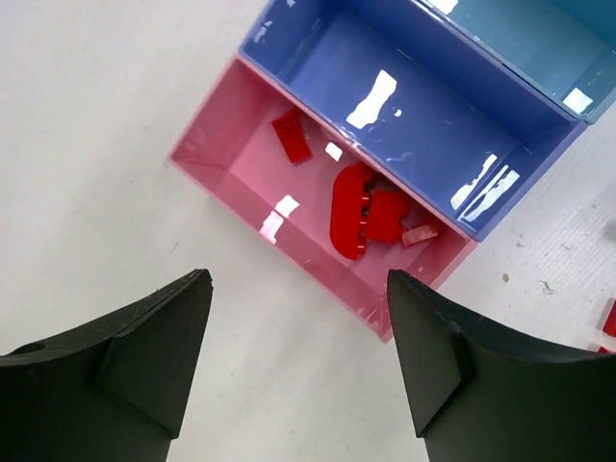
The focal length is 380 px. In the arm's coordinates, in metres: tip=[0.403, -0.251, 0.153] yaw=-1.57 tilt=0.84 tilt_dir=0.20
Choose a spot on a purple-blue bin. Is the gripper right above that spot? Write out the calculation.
Purple-blue bin: at (414, 126)
Where the gripper would land: (334, 249)
Gap right in the picture ≈ 0.051 m
Gap up in the picture ≈ 0.083 m
Picture right, in the arm's axes = (cos(yaw), sin(yaw)) = (cos(-1.57), sin(-1.57)) = (0.001, -1.000)
Picture up, in the arm's axes = (-sin(yaw), cos(yaw)) = (1.000, 0.001)
Move = gap right × picture right + gap up × picture up = 0.051 × (0.001, -1.000) + 0.083 × (1.000, 0.001) = (0.083, -0.051) m
New position = tip + move = (0.403, -0.251) + (0.083, -0.051) = (0.486, -0.302) m
Length of the move = √(0.083² + (-0.051)²) = 0.097 m
Lined up (within 0.02 m)? 0.097 ≥ 0.02, so no
